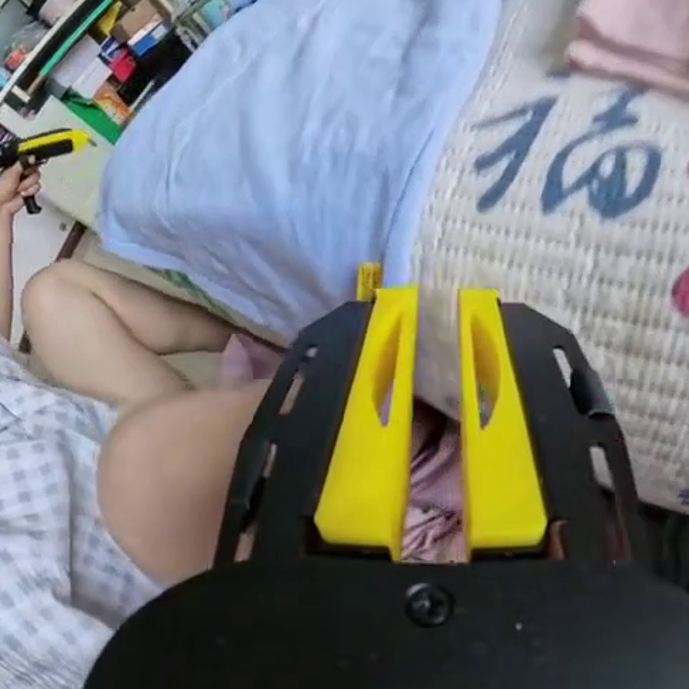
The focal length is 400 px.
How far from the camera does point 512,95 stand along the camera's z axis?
189 millimetres

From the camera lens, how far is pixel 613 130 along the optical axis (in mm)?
148

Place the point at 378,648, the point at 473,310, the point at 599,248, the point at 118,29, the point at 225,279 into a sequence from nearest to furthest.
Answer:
the point at 378,648, the point at 473,310, the point at 599,248, the point at 225,279, the point at 118,29

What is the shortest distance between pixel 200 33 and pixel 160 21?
616 millimetres

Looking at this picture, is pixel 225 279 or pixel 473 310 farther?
pixel 225 279

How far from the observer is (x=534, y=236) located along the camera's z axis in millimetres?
168

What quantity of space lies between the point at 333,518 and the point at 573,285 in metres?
0.151

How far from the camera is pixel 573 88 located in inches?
6.65

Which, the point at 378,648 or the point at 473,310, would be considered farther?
the point at 473,310

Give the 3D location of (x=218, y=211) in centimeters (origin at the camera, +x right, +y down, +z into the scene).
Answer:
(-10.3, -10.2, 30.3)

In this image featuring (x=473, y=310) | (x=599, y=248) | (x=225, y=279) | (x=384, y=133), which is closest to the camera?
(x=473, y=310)

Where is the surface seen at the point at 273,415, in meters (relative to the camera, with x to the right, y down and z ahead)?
(-0.015, 0.015, 0.085)

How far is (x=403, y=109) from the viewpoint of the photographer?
21.1 centimetres

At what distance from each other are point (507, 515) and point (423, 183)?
18.2 cm

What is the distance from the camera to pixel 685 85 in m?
0.125

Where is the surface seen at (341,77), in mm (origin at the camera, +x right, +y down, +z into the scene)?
(-11, -196, 257)

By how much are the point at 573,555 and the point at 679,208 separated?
15.8cm

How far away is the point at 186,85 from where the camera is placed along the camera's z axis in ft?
1.476

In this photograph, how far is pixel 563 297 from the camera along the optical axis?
162 millimetres

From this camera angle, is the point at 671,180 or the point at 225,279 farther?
the point at 225,279

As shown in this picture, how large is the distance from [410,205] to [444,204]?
18mm

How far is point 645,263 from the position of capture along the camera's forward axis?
0.441ft

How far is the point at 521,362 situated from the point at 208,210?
0.977ft
